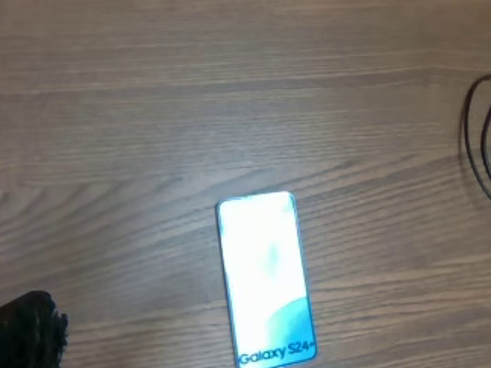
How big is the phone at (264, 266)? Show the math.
Physical size ≈ 15.9 cm
Edge pixels: (255, 196), (277, 367)
Size in pixels = √((277 − 255)² + (367 − 196)²) = 172 px
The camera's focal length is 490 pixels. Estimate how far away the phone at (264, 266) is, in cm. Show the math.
Distance from the camera = focal length × physical size / size in pixels = 490 × 15.9 / 172 = 45.3 cm
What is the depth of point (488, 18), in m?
0.642
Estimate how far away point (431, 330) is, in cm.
51.0
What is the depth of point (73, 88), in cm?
46.4
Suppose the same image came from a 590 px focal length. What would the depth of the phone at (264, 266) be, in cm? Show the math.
Distance from the camera = focal length × physical size / size in pixels = 590 × 15.9 / 172 = 54.5 cm
